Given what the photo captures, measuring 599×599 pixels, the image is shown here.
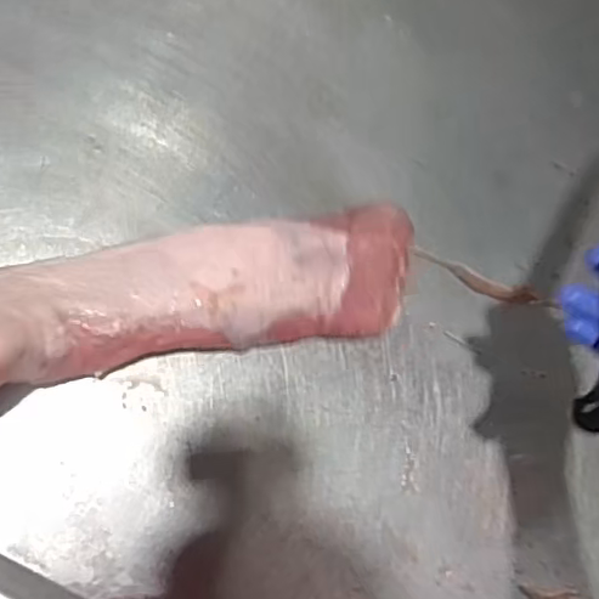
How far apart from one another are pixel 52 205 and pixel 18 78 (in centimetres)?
12.4

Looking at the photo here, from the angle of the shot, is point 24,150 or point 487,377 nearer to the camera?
point 24,150

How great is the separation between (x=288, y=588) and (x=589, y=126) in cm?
52.3

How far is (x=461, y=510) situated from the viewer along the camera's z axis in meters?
0.678

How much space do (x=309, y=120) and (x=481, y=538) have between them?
0.407 metres

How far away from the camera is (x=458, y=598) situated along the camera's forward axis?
662mm

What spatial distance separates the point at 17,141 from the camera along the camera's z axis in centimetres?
61.7

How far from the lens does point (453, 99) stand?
0.741 metres

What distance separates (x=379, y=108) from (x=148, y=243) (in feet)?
0.873

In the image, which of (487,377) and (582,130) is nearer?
(487,377)

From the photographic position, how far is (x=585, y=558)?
2.295ft

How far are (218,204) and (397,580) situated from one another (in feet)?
1.197

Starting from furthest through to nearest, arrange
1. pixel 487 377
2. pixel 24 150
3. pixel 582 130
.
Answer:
pixel 582 130, pixel 487 377, pixel 24 150

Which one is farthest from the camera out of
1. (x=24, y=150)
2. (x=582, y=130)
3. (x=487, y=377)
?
(x=582, y=130)

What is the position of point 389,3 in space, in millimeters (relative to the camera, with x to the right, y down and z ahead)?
(77, -283, 741)

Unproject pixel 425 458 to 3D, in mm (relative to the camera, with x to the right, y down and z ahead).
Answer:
(105, 142, 676)

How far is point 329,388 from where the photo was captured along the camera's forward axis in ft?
2.172

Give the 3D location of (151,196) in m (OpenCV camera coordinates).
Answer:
(-0.136, -0.093, 0.643)

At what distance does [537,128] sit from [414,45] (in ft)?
0.454

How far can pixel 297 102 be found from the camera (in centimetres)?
70.1

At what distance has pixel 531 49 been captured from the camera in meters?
0.771

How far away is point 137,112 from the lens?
65.4cm
